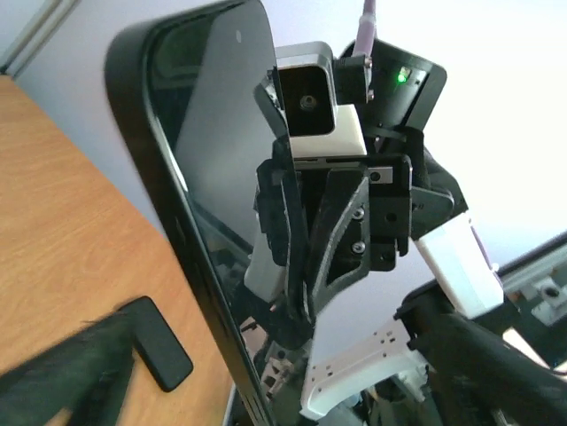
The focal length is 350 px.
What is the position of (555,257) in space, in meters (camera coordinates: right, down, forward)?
(0.591, 0.101, 0.737)

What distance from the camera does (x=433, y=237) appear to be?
323mm

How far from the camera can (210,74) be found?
0.243ft

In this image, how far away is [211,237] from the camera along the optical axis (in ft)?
0.241

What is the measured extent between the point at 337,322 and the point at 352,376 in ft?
1.266

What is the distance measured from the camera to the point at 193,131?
68mm

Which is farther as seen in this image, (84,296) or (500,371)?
(84,296)

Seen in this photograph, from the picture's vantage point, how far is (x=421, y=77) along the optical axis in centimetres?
24.2

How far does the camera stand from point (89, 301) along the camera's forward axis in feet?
1.655

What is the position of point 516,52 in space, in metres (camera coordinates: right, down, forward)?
(0.430, -0.287, 0.625)

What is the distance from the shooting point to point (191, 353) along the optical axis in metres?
0.606

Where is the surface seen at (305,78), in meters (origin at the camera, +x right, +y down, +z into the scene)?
(0.012, -0.064, 0.168)

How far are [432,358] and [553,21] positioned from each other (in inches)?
24.30

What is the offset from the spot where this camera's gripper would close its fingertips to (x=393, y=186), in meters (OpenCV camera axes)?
(0.066, -0.048, 0.108)

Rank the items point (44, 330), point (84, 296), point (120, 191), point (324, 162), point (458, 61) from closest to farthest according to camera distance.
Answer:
point (324, 162) → point (44, 330) → point (84, 296) → point (458, 61) → point (120, 191)

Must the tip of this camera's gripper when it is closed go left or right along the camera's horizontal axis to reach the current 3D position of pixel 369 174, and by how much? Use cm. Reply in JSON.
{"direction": "right", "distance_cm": 5.1}

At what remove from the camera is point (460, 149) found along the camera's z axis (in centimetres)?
69.2

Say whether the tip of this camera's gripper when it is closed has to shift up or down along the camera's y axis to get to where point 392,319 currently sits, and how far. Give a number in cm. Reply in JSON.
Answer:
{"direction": "down", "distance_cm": 12.4}

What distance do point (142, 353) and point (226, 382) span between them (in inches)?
7.31

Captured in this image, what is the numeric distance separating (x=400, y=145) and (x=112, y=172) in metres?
0.654

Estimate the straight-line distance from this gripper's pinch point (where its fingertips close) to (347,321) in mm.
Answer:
814

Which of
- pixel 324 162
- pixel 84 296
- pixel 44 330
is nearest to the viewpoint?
pixel 324 162

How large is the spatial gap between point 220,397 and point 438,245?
469mm

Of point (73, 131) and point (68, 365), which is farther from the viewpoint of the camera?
point (73, 131)

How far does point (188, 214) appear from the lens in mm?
66

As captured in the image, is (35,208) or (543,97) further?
(543,97)

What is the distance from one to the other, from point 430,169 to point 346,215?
155 millimetres
